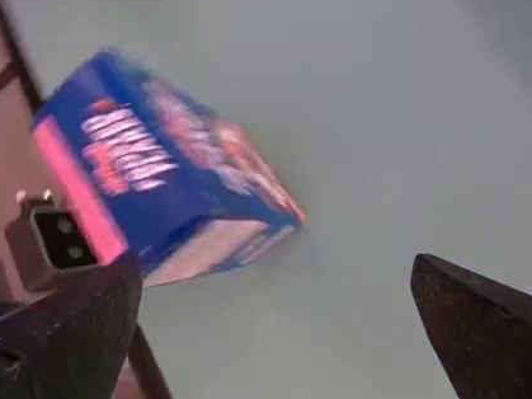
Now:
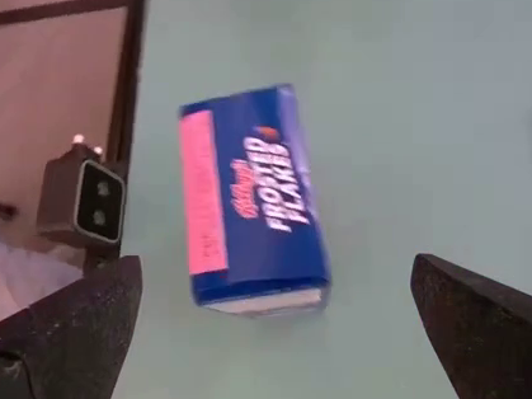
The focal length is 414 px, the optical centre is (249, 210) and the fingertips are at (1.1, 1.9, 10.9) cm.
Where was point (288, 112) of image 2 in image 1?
[112, 74]
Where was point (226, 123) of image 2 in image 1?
[68, 116]
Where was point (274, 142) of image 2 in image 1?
[114, 110]
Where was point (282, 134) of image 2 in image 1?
[123, 96]
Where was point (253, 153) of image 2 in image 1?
[97, 131]
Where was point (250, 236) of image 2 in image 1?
[133, 207]
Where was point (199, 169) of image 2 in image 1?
[67, 172]
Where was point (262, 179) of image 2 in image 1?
[115, 151]
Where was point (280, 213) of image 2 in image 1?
[148, 171]
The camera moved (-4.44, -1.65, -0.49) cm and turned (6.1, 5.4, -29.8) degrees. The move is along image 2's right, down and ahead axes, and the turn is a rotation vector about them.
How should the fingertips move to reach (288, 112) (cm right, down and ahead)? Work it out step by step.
In image 1: (112, 74)
Lens distortion: small
Corrected for the turn = (112, 74) rotated by (-6.1, -5.4, 29.8) degrees = (150, 58)
Disparity in x = 150 − 288 = -138 px
Pixels from centre = 150 − 249 = -99 px
Depth = (focal length × move right − pixels from centre × move ahead) ÷ disparity = (414 × (-4.44) − (-99) × (-0.49)) ÷ (-138) = (-1838.16 − 48.51) ÷ (-138) = -1886.67 ÷ (-138) = 13.7 cm
Right of the camera = (x − centre x) × depth ÷ focal length = (288 − 249) × 13.7 ÷ 414 = 1.3 cm
Down from the camera = (y − centre y) × depth ÷ focal length = (112 − 210) × 13.7 ÷ 414 = -3.2 cm
From the fingertips = (right, down, depth) − fingertips = (1.3, -3.2, 13.7) − (1.1, 1.9, 10.9) = (0.2, -5.1, 2.8) cm
Is that point where the fingertips would close? no
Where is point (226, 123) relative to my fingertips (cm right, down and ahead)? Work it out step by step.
In image 1: (68, 116)
Lens distortion: small
Corrected for the turn = (68, 116) rotated by (-6.1, -5.4, 29.8) degrees = (89, 69)
Disparity in x = 89 − 226 = -137 px
Pixels from centre = 89 − 249 = -160 px
Depth = (focal length × move right − pixels from centre × move ahead) ÷ disparity = (414 × (-4.44) − (-160) × (-0.49)) ÷ (-137) = (-1838.16 − 78.4) ÷ (-137) = -1916.56 ÷ (-137) = 14.0 cm
Right of the camera = (x − centre x) × depth ÷ focal length = (226 − 249) × 14.0 ÷ 414 = -0.8 cm
Down from the camera = (y − centre y) × depth ÷ focal length = (123 − 210) × 14.0 ÷ 414 = -2.9 cm
From the fingertips = (right, down, depth) − fingertips = (-0.8, -2.9, 14.0) − (1.1, 1.9, 10.9) = (-1.9, -4.8, 3.1) cm
Is that point where the fingertips would close? no
